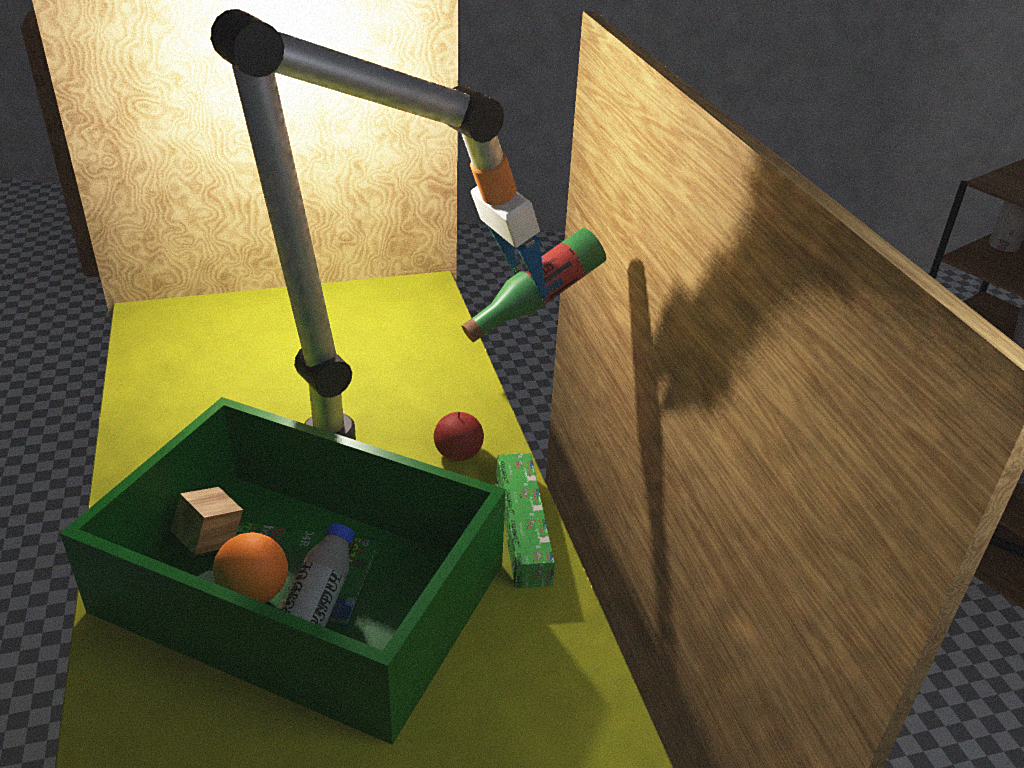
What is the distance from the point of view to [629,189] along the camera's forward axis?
4.581 ft

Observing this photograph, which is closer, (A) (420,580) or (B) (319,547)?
(B) (319,547)

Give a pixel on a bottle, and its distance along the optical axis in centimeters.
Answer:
(321,577), 98.7 centimeters

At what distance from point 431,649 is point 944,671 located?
1.553 meters

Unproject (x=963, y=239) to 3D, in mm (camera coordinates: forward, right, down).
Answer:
(3501, 1679, -537)

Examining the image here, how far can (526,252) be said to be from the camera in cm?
125.2

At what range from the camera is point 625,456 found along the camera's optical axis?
1.555 metres

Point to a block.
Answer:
[206, 519]

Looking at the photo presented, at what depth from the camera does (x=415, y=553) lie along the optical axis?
3.646ft

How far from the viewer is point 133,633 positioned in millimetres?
1005

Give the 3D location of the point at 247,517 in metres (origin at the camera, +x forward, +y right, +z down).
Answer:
(1.149, -0.323, 0.163)

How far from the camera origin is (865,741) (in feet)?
3.178

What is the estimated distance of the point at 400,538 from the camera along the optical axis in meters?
1.130

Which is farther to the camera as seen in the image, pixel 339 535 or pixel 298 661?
pixel 339 535

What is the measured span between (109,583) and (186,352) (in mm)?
538

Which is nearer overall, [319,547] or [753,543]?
[319,547]

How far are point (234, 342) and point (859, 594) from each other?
97.6 centimetres

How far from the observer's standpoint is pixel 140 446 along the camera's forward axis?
1253 mm

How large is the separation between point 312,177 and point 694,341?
2.224 ft
